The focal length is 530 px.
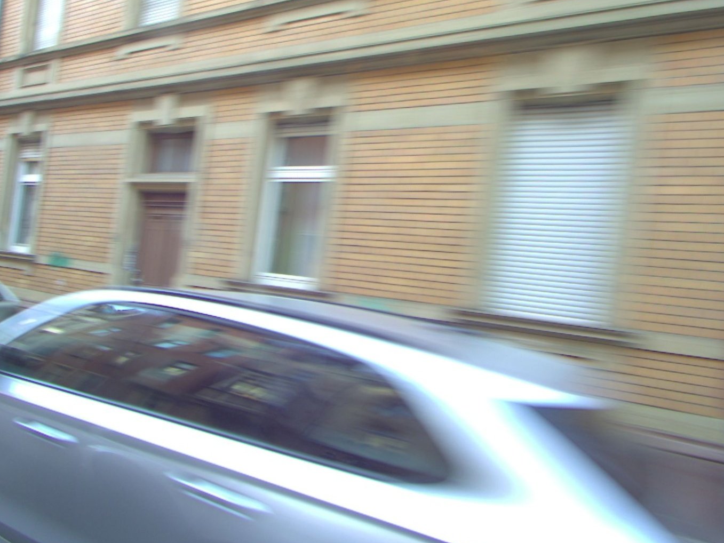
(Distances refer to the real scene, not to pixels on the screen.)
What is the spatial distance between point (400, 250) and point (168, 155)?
439cm

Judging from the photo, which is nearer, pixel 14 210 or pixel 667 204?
pixel 667 204

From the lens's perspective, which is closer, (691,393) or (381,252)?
(691,393)

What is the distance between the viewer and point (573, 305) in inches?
202

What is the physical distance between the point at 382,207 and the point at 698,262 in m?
2.92

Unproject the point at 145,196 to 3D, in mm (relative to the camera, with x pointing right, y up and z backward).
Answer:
(-3335, 1115, -7946)

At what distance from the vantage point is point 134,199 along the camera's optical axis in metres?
7.89

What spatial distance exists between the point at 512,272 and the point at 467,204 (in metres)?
0.80

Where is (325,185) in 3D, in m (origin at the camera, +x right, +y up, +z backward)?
(-0.48, 1.06, -6.83)

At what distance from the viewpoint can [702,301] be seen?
179 inches

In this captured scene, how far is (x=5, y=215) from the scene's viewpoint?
9.42 m

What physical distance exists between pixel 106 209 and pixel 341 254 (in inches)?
170

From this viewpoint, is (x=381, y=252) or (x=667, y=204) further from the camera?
(x=381, y=252)

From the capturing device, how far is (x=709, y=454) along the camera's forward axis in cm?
433

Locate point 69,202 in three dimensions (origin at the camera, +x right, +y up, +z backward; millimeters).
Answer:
(-4886, 1111, -8483)

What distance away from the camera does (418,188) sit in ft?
18.8

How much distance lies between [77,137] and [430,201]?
20.9ft

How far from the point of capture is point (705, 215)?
4604mm

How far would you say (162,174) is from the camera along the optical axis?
815 centimetres

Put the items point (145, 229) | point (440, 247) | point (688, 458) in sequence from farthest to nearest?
point (145, 229)
point (440, 247)
point (688, 458)

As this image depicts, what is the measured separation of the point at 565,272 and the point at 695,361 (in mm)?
1254

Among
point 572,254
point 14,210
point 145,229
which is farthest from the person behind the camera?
point 14,210

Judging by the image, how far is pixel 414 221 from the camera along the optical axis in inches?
225
